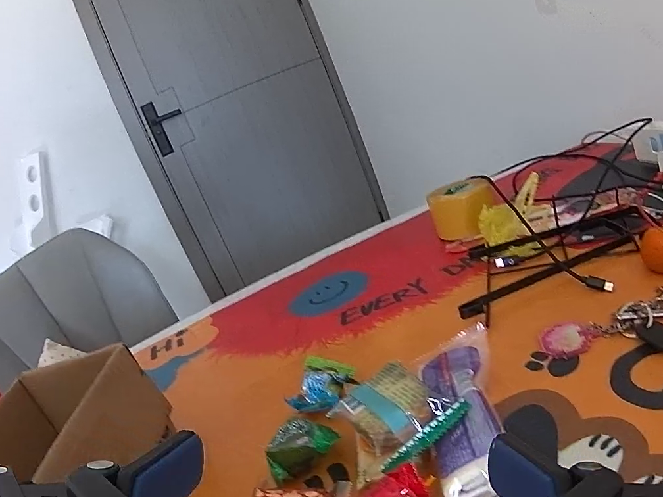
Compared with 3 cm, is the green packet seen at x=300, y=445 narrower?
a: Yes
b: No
b: No
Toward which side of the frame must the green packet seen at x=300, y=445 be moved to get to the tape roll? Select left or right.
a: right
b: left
a: right
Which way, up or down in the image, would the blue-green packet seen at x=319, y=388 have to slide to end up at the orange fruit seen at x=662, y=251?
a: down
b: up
b: up
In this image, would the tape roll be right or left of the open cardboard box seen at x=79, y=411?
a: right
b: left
a: right
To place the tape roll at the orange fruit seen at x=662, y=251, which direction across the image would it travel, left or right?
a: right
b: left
a: right
